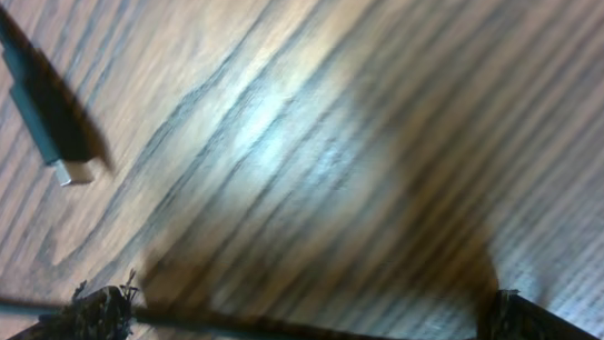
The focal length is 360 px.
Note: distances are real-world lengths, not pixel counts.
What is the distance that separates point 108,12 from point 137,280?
0.250 feet

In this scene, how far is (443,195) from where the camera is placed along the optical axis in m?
0.09

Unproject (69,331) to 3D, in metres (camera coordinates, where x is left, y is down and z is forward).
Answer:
(0.046, 0.032, 0.073)

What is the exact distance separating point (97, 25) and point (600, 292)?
15.0cm

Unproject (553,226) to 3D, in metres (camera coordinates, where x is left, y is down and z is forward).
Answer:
(-0.064, 0.014, 0.089)

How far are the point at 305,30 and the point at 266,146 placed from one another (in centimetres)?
3.1

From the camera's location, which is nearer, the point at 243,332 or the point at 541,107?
the point at 541,107

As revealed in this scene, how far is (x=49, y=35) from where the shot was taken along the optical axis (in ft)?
0.33

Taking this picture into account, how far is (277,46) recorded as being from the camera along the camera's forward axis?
93 millimetres

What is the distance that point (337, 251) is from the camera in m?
0.10

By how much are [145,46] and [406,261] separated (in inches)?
3.58

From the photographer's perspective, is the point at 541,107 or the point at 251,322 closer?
the point at 541,107

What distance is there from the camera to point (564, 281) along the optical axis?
0.297 feet

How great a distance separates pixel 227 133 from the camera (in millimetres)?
98

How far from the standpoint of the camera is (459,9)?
0.09 meters

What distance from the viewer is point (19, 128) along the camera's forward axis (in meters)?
0.11

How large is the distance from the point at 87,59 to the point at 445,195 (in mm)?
103

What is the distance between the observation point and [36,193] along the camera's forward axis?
0.360ft

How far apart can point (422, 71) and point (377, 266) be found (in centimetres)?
5.2

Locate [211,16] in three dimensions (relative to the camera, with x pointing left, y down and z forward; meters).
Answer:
(0.023, -0.040, 0.094)
